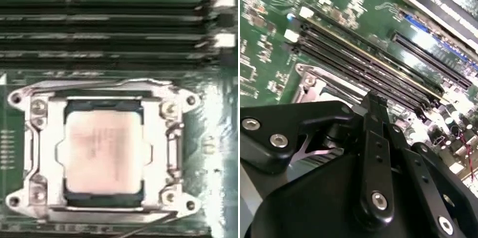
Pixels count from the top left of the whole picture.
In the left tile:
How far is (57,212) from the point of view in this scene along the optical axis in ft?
0.659

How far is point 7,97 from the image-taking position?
0.201 meters

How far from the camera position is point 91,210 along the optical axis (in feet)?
0.656

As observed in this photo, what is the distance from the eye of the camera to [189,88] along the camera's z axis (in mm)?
214

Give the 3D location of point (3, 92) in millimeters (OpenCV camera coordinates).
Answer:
(-63, -15, 200)

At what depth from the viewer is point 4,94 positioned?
0.658 ft

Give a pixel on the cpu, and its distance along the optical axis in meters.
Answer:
(101, 146), 0.199 meters

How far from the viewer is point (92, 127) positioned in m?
0.199

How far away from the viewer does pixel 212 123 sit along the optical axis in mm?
215

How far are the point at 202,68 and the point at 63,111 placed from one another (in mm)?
78

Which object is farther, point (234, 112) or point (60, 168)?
point (234, 112)

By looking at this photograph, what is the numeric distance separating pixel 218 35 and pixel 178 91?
3.4 cm

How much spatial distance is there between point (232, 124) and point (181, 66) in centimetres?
4.2

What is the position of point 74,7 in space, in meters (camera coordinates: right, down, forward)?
(-0.024, -0.060, 0.203)

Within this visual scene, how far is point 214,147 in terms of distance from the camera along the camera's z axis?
21.5 centimetres

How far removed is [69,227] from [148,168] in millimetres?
52
